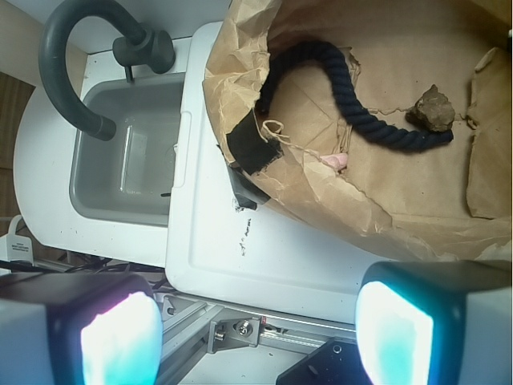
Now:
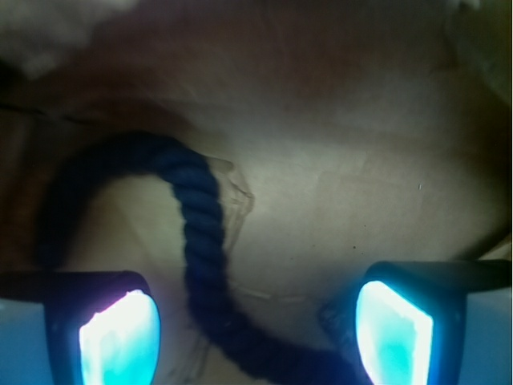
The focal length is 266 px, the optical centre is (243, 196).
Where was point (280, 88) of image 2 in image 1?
[367, 12]
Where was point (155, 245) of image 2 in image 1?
[313, 97]
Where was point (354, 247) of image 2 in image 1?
[416, 81]
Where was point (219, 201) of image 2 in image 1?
[345, 67]
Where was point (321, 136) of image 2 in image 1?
[389, 33]
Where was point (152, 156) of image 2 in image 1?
[311, 52]
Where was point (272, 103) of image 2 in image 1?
[364, 21]
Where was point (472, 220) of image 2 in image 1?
[474, 59]
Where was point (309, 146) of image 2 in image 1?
[384, 38]
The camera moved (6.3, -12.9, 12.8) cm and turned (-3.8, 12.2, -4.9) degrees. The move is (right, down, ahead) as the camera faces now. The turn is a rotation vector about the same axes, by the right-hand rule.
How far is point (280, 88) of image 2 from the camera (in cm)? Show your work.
In image 1: (367, 12)
Lens distortion: too large to triangulate
Estimated depth ≈ 10.6 cm
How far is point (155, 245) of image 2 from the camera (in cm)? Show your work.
In image 1: (313, 97)
Lens distortion: small
With the camera's turn undone = (313, 97) rotated by (3.8, -12.2, 4.9) degrees = (265, 84)
Shift in y = 84 − 245 = -161 px
Pixels from centre = 84 − 196 = -112 px
Depth = (focal length × move down − pixels from centre × move ahead) ÷ shift = (266 × (-12.9) − (-112) × 12.8) ÷ (-161) = (-3431.4 − (-1433.6)) ÷ (-161) = -1997.8 ÷ (-161) = 12.4 cm
